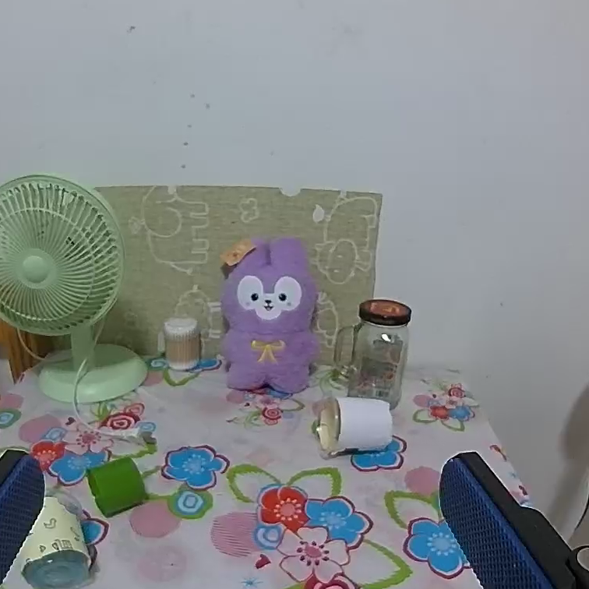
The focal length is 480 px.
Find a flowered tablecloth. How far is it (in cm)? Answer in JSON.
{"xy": [322, 565], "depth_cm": 39.0}
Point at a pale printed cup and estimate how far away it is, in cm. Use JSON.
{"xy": [53, 554], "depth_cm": 32.8}
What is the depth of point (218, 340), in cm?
79.5
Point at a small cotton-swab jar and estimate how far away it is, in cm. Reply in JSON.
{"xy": [182, 342], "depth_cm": 75.0}
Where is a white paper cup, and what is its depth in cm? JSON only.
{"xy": [353, 424], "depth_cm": 52.3}
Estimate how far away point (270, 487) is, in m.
0.498
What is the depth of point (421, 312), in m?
0.744
